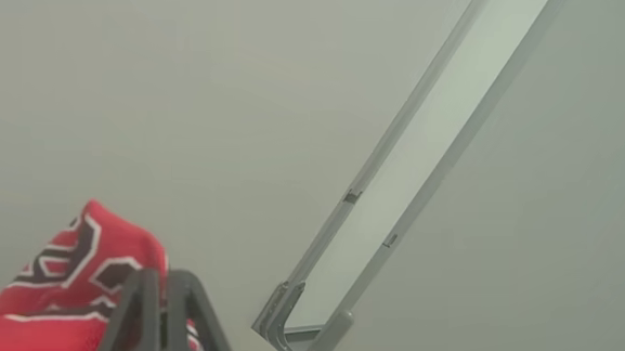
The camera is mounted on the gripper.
<question>Tell me how far into the scene the spot at pixel [104, 77] sits, measured from the camera.</question>
<answer>26.8 inches</answer>
<question>How far is the spot at pixel [259, 276] from me, looking through this camera?</question>
<answer>47.7 inches</answer>
<question>Between the spot at pixel [407, 76] and the spot at pixel [0, 2], which is at greater depth?</question>
<answer>the spot at pixel [407, 76]</answer>
<question>The spot at pixel [70, 115] nearer to the lens than the spot at pixel [277, 155]?</question>
<answer>yes</answer>
<question>What's the z-distance of the spot at pixel [535, 49] from the camera?</question>
<answer>44.0 inches</answer>
<question>How far apart, point to point, are the spot at pixel [0, 2] and the spot at pixel [70, 115]?</question>
<answer>6.8 inches</answer>
